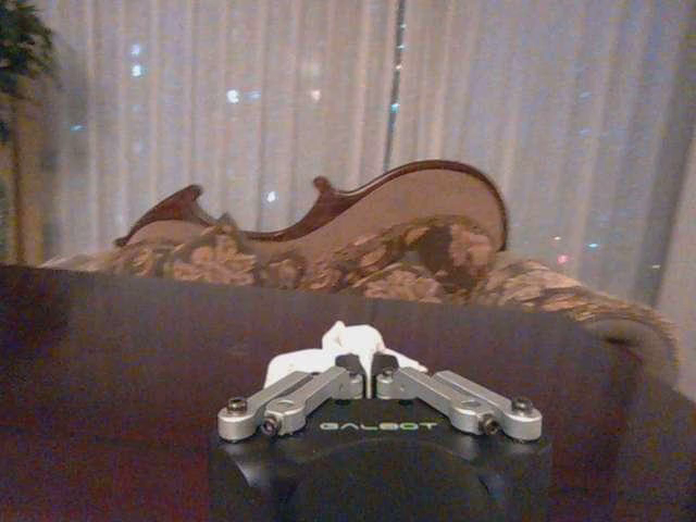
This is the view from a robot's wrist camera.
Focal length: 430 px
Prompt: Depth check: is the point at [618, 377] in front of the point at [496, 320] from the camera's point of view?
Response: yes

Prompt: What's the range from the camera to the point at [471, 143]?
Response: 2.41m

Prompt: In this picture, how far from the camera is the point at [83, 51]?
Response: 2.38m

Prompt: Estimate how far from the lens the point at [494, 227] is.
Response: 1.82m

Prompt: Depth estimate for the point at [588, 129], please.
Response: 2.37m

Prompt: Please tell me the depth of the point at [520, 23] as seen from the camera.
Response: 2.30m

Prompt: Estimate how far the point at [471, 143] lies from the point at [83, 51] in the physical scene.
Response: 2.26m

